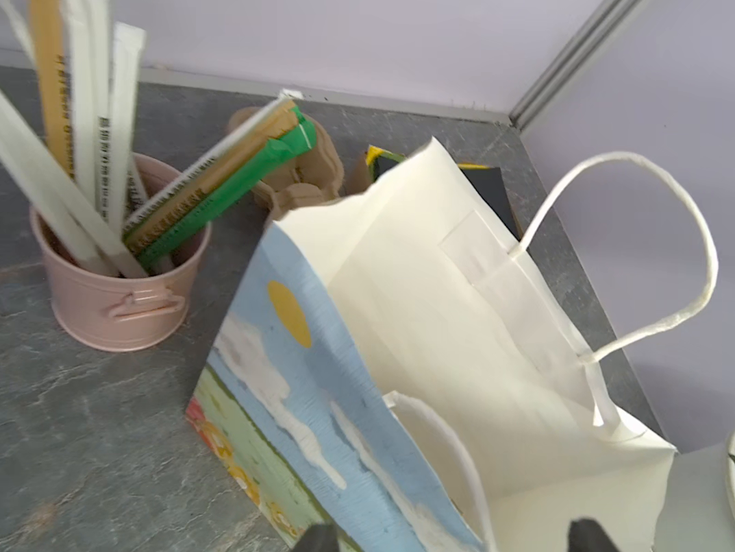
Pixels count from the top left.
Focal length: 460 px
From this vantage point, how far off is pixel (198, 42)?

552 millimetres.

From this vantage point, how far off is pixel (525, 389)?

261 millimetres.

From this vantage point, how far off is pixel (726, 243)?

577 millimetres.

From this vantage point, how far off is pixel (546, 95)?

781 millimetres.

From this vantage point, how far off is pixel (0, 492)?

338 millimetres.

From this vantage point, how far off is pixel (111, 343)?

387 millimetres.

